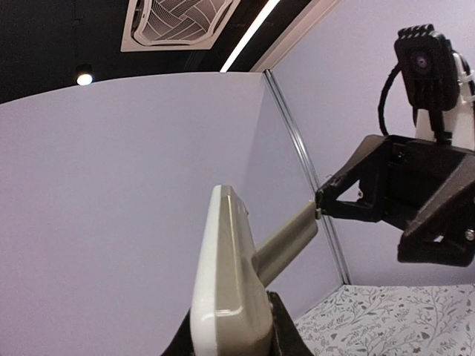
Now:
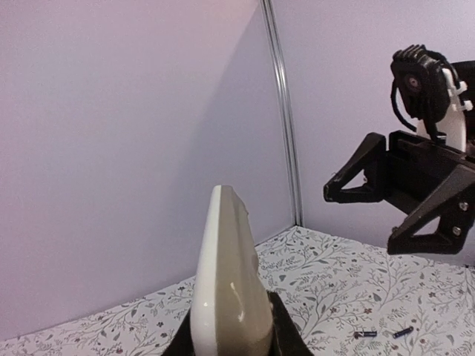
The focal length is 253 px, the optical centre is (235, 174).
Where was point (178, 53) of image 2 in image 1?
[204, 151]
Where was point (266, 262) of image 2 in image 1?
[317, 325]
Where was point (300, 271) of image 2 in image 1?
[350, 327]
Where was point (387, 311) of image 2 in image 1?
[435, 346]
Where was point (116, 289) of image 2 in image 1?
out of view
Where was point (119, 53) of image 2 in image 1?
[152, 159]
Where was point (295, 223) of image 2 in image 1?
[343, 283]
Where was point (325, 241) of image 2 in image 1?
[372, 293]
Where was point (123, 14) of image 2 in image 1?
[149, 124]
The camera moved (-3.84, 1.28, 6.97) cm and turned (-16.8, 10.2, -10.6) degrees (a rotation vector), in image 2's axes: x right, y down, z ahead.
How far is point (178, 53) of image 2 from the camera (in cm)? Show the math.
In image 1: (204, 151)
Lens distortion: too large to triangulate
Estimated depth ≈ 65.1 cm
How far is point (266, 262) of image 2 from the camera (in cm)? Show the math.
In image 1: (317, 325)
Lens distortion: too large to triangulate
Estimated depth ≈ 71.2 cm
